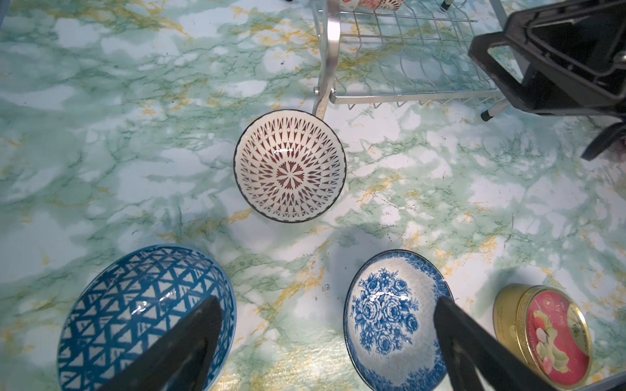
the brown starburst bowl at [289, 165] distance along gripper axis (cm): 18.9
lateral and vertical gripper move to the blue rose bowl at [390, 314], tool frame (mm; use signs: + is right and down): (78, 154)
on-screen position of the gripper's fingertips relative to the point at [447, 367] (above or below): above
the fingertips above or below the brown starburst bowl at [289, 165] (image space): below
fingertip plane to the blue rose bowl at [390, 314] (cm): 10.0
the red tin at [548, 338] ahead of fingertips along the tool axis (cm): 8.9
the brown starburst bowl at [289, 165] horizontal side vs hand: left
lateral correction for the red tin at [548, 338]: right
